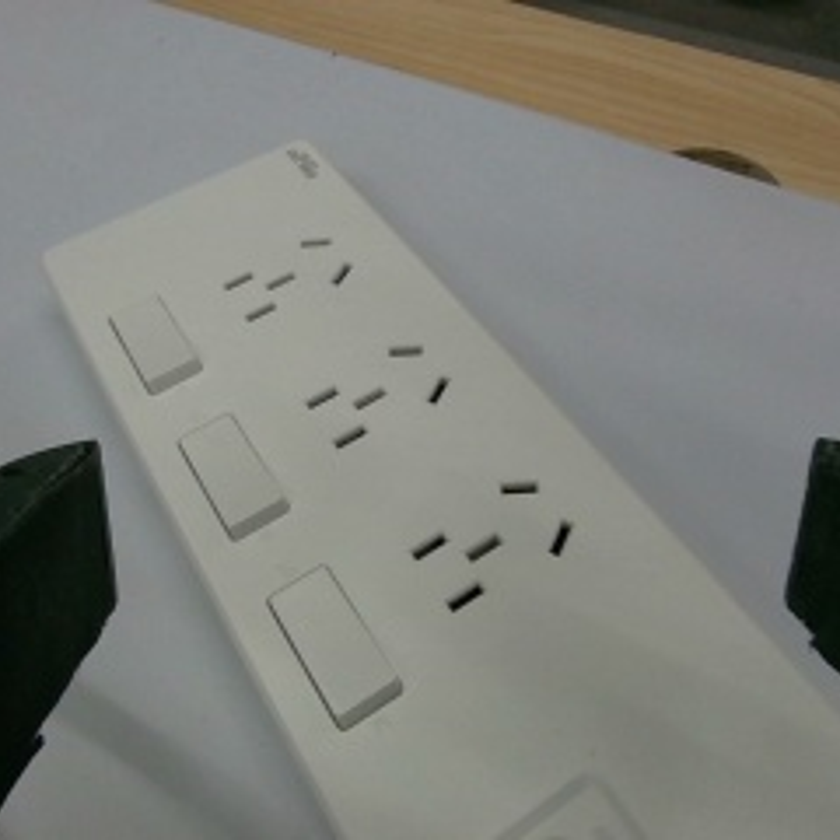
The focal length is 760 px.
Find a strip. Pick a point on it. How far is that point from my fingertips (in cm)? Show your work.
Where the fingertips would meet: pixel (443, 478), depth ≈ 11.2 cm
Strip: pixel (414, 509), depth ≈ 15.8 cm
Ahead = object depth − fingertip depth = 15.8 − 11.2 = 4.6 cm
Right of the fingertips ≈ -0.2 cm
Down from the fingertips ≈ 1.0 cm
Total distance = √(ahead² + right² + down²) = √(4.6² + (-0.2)² + 1.0²) = 4.7 cm
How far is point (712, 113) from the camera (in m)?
0.293
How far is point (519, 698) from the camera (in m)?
0.137
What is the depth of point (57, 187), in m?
0.257
